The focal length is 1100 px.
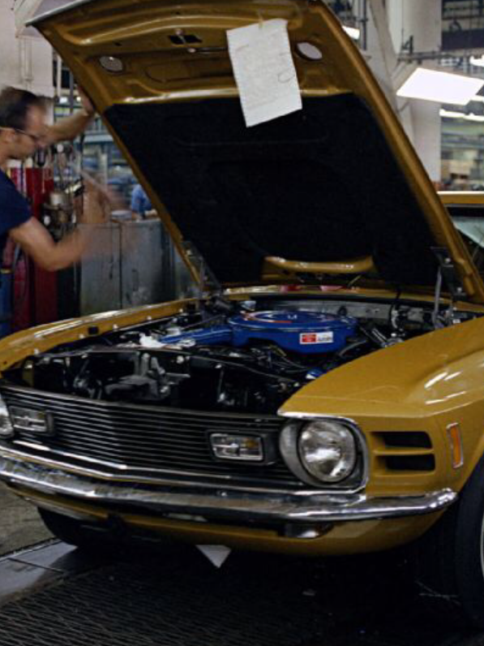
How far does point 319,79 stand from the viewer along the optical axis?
12.5 feet

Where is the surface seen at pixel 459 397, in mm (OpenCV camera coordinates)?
(672, 229, 3377)

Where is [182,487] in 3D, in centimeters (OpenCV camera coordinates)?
(-19, 52, 346)

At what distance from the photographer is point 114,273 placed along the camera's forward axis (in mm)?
9270

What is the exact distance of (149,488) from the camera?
351cm

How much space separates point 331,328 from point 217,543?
1.07 m

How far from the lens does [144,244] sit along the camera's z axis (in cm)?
971

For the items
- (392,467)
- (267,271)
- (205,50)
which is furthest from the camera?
(267,271)

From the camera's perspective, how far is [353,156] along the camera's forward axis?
4.00 m

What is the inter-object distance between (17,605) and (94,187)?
69.3 inches

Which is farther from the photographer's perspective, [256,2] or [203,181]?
[203,181]

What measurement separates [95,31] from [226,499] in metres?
1.81

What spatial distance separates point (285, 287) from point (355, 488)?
5.85ft

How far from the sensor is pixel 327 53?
3.65 meters

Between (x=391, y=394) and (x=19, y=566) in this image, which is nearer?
(x=391, y=394)

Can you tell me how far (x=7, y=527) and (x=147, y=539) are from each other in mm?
1580

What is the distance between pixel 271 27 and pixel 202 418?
1314 mm

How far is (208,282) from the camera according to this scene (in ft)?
16.4

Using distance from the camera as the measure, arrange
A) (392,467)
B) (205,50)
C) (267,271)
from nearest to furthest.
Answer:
1. (392,467)
2. (205,50)
3. (267,271)

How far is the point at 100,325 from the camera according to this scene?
459cm

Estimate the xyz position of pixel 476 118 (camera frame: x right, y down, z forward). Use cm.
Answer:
(616, -537, 2869)

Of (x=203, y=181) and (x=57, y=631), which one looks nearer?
(x=57, y=631)

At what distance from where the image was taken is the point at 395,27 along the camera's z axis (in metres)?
15.0
